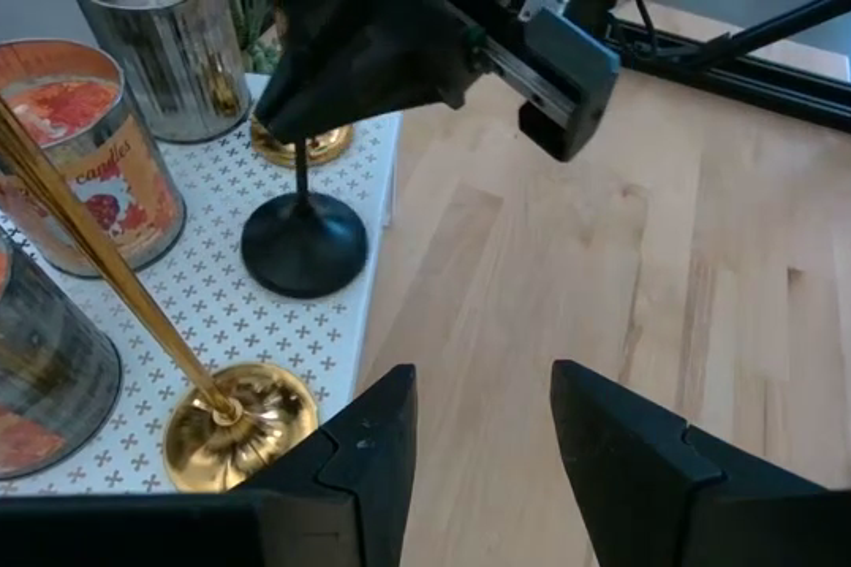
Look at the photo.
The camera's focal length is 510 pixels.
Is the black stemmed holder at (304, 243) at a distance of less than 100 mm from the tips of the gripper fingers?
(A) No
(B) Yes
(A)
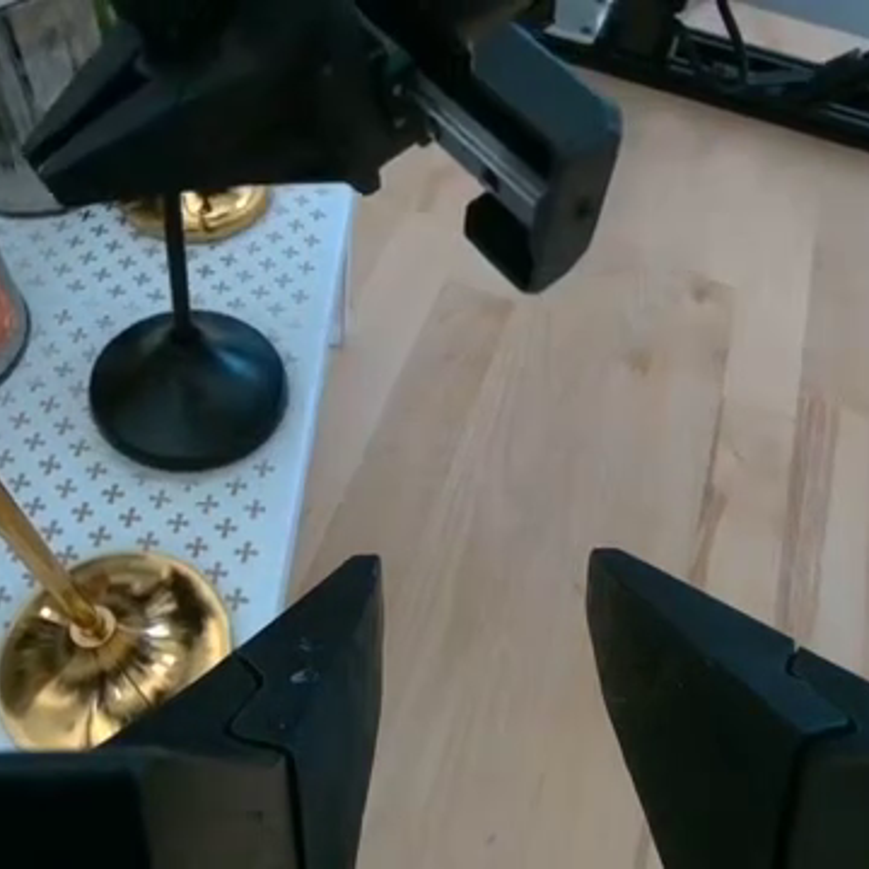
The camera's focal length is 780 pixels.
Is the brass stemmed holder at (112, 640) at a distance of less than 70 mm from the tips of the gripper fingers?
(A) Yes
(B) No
(B)
